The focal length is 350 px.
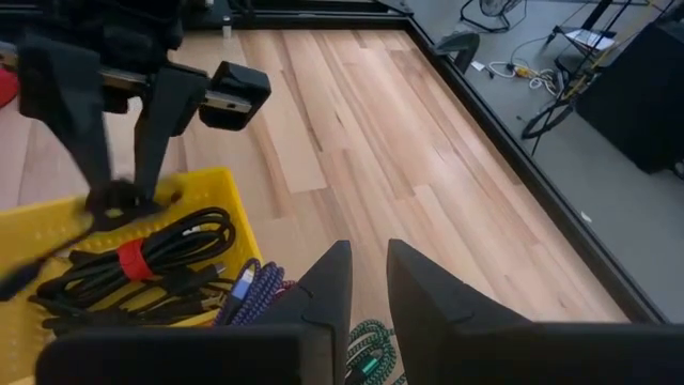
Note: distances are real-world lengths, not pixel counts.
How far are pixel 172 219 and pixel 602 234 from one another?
75.63 inches

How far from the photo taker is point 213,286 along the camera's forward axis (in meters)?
0.255

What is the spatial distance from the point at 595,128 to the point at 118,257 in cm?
263.8

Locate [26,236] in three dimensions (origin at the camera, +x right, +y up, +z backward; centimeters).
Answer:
(-20.6, -2.8, -22.6)

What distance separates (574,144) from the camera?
2.008 metres

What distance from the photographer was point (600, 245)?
0.378 meters

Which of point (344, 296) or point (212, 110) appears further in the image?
point (212, 110)

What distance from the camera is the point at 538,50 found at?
2.691m

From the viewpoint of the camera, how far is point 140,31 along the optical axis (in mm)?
192

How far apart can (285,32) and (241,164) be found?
0.910 ft

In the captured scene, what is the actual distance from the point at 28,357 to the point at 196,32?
43.8 centimetres

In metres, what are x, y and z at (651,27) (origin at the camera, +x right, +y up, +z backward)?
(1.643, 0.881, -1.814)

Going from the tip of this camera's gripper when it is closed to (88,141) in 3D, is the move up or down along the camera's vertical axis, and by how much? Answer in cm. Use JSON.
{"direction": "up", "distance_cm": 4.4}

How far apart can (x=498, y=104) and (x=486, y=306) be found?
2.334m

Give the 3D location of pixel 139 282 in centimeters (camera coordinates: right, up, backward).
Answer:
(-14.3, -6.3, -24.7)

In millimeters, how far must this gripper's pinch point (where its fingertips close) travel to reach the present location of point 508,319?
52

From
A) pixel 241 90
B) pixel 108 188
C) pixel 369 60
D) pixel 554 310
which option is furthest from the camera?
pixel 369 60

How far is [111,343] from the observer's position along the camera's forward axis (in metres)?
0.034

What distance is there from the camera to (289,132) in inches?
16.08

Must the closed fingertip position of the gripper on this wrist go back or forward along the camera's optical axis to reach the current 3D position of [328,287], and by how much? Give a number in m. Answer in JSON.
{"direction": "back", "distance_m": 0.038}

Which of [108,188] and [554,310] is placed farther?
[554,310]

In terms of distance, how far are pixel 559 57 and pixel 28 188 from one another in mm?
3192

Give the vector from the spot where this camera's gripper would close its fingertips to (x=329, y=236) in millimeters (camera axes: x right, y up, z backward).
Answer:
(-20, -22, -226)

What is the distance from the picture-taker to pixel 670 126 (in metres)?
1.831

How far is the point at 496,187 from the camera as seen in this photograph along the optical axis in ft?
1.389

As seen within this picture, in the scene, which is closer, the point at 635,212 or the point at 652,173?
the point at 635,212

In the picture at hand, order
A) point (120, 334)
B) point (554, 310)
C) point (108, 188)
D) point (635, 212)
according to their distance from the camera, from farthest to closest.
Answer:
1. point (635, 212)
2. point (554, 310)
3. point (108, 188)
4. point (120, 334)
